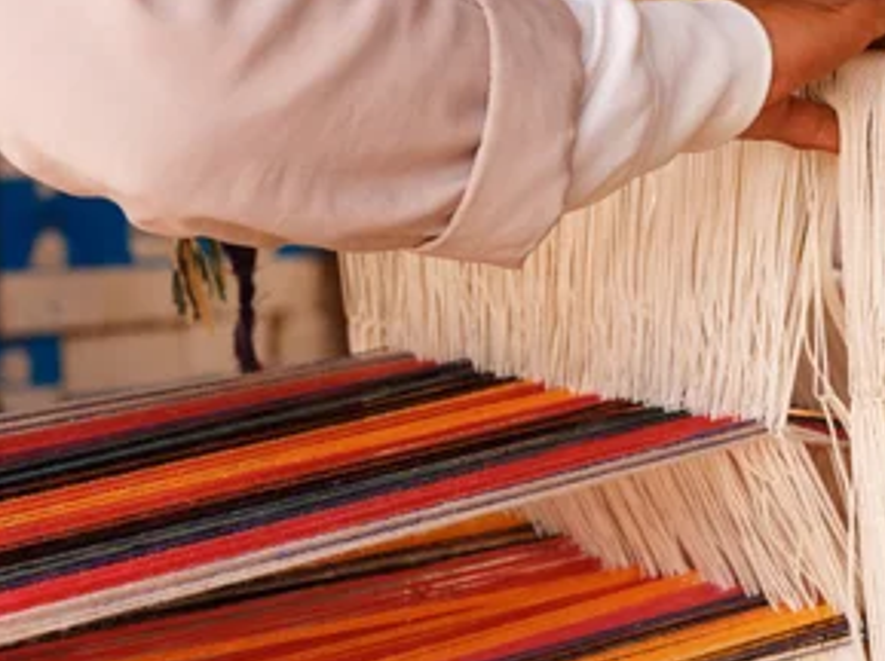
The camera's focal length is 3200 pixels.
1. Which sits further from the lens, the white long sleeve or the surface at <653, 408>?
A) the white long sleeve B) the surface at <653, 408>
B
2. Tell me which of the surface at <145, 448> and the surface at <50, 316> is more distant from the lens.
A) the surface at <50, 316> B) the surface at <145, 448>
A
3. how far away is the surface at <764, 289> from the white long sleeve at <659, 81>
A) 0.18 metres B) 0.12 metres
A
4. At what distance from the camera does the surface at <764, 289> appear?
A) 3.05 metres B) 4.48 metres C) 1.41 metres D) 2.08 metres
C
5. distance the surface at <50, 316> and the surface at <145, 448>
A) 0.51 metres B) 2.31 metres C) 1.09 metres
B
